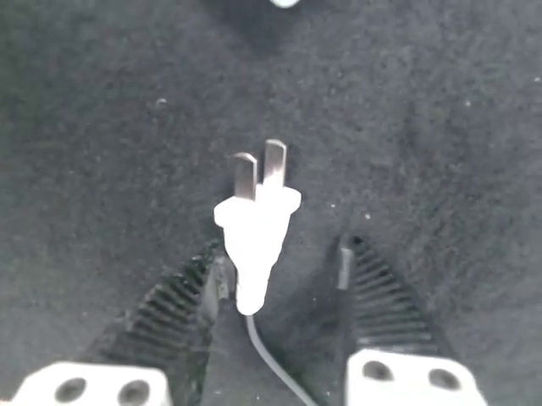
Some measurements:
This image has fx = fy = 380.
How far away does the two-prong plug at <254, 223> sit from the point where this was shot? 106 mm
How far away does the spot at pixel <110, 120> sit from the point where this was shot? 103 mm
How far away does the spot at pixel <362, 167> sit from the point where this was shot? 110 mm
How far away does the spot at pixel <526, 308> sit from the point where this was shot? 130 mm
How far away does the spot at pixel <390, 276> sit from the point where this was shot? 98 mm
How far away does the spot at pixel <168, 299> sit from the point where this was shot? 96 mm
